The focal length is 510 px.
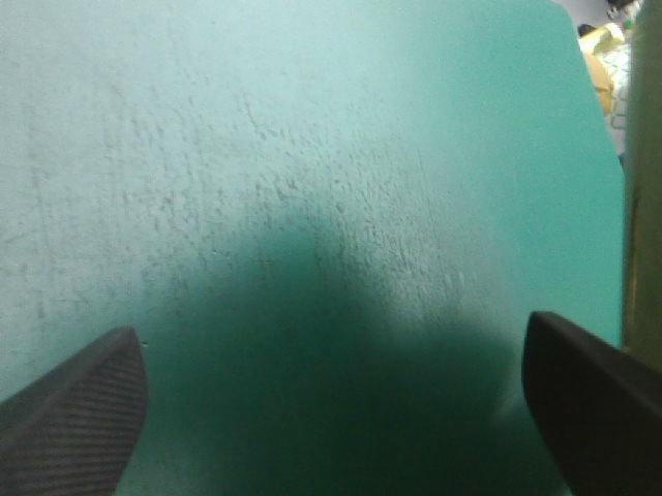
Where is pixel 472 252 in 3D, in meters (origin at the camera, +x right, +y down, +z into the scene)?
(0.147, 0.030, 0.518)

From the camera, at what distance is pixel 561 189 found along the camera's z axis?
0.660 meters

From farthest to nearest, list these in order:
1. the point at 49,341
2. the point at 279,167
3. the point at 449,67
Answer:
the point at 449,67 > the point at 279,167 > the point at 49,341

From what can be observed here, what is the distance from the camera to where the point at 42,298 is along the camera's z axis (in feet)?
0.941

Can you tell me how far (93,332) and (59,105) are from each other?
0.143 metres

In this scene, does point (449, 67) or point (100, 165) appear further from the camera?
point (449, 67)

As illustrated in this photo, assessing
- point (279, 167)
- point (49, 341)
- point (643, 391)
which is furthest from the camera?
point (279, 167)

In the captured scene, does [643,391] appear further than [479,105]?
No

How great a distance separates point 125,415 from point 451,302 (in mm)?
404

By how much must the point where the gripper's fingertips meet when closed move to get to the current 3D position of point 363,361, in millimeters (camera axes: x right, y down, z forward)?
(27, 78, 283)

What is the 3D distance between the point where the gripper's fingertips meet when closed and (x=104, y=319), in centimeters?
22.7

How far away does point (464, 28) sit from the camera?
65.1 centimetres

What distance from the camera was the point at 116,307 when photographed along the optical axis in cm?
30.9

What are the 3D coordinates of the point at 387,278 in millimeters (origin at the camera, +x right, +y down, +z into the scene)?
(53, 49, 445)

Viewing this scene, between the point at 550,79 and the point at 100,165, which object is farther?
the point at 550,79

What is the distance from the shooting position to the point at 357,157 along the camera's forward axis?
46.9cm

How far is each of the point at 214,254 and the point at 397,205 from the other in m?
0.194

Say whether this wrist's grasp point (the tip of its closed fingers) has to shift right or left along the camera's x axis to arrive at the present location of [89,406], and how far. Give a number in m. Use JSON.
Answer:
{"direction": "left", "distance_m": 0.045}

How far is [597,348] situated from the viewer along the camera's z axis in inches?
3.85

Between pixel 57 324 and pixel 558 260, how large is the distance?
52.1cm

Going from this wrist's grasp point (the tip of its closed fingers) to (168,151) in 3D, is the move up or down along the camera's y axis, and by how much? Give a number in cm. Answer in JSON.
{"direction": "up", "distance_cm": 8.2}

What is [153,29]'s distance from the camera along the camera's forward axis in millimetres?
380

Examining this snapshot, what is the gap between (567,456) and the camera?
10.5 centimetres

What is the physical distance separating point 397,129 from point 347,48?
9.5 cm

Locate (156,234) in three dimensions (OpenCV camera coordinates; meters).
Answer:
(-0.112, 0.007, 0.337)

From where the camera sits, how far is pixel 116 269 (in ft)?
1.032

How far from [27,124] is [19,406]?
0.898 ft
